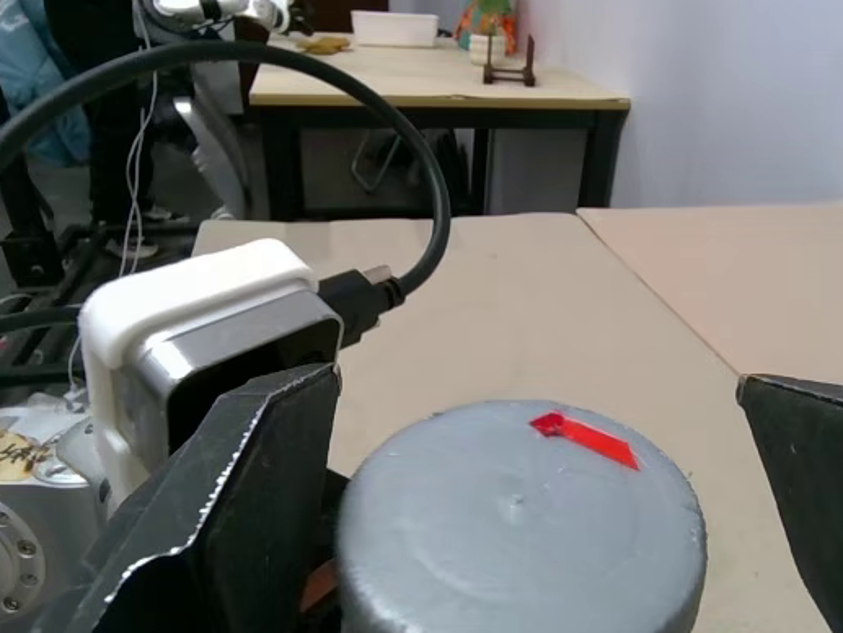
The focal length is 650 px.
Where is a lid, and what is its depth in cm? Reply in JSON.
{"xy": [519, 519], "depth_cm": 7.6}
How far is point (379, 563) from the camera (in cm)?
7.0
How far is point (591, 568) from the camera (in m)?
0.07
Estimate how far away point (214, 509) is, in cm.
6.1
